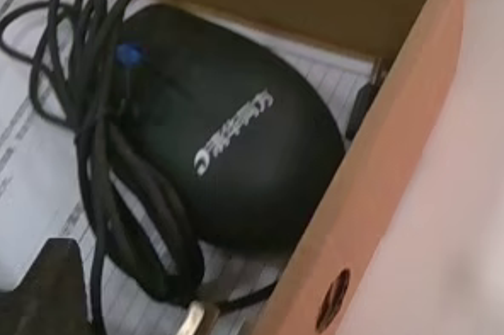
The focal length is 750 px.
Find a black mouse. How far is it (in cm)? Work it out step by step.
Pixel: (229, 123)
Opposite edges: (159, 169), (296, 71)
Size in the image = sqrt((296 - 159)**2 + (169 - 71)**2) = 168 px
Actual size ~ 4.9 cm
Distance from the camera = focal length * actual size / size in the image = 750 * 4.9 / 168 = 21.9 cm
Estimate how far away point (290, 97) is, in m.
0.212
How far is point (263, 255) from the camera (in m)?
0.219
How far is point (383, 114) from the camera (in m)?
0.184
